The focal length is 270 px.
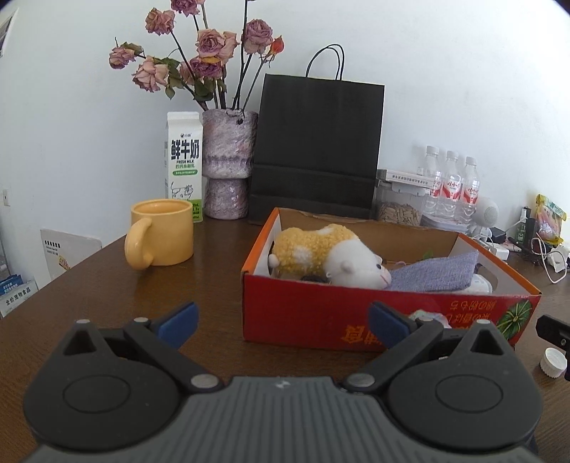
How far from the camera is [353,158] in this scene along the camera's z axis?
1.670 ft

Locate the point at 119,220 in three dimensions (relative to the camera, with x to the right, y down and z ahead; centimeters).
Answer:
(-52.3, -5.5, 73.6)

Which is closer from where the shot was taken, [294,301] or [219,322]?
[294,301]

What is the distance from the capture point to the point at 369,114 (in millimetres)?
475

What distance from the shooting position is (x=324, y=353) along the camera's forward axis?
22.1 cm

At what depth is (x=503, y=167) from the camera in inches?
22.16

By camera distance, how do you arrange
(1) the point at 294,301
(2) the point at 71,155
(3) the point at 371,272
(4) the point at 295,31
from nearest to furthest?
(1) the point at 294,301 → (3) the point at 371,272 → (4) the point at 295,31 → (2) the point at 71,155

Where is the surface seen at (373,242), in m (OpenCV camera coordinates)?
(0.147, 0.007, 0.417)

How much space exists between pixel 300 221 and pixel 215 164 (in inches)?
9.43

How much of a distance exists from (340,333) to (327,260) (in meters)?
0.084

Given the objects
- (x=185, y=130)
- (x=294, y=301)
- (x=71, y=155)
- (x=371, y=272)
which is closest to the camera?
(x=294, y=301)

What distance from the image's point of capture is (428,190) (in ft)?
1.642

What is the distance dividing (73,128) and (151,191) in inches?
16.79

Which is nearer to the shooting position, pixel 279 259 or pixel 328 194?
pixel 279 259

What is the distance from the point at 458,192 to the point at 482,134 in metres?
0.210

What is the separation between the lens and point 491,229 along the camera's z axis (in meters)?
0.608

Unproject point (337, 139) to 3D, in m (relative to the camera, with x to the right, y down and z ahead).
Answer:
(0.110, -0.199, 0.504)

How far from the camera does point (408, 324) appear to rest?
96 mm

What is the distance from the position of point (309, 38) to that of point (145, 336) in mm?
707

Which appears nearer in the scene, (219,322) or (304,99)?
(219,322)

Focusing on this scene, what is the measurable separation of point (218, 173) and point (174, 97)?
301 mm

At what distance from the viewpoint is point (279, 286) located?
0.659 ft

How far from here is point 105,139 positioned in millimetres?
655
